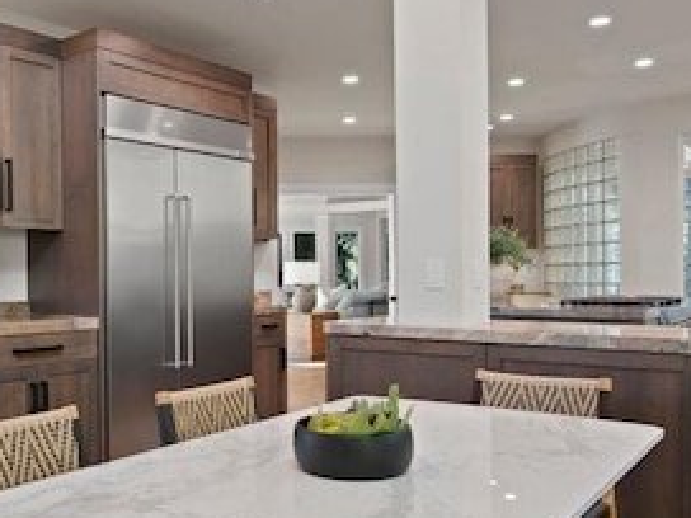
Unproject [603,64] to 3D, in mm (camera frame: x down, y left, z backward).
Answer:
(-1452, -1895, -6319)

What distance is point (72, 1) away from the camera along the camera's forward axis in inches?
166

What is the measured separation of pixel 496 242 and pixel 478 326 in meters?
5.03

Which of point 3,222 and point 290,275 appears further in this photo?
point 290,275

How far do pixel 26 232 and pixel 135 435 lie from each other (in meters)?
1.31

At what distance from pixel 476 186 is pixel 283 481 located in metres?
2.15

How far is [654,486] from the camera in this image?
9.48 ft

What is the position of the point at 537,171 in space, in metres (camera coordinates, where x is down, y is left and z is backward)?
(-0.98, -2.11, -9.37)

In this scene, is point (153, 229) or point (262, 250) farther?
point (262, 250)

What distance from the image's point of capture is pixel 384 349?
3.41 metres

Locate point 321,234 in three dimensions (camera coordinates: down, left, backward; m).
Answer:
(-0.44, 0.50, -14.73)

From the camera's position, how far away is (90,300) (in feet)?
13.3

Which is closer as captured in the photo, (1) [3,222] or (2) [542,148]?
(1) [3,222]

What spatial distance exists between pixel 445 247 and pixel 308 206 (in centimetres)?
1122

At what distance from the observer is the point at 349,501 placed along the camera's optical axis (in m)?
1.49

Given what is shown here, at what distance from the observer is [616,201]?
789cm

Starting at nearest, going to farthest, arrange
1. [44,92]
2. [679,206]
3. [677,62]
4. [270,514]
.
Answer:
[270,514], [44,92], [677,62], [679,206]

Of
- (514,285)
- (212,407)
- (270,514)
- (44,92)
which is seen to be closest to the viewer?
(270,514)

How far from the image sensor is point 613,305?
18.9 ft

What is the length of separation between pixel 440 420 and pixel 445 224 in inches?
52.1

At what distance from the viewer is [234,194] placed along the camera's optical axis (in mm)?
4963

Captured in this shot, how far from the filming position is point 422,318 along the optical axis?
3467 millimetres

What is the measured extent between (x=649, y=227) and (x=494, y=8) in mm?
3540
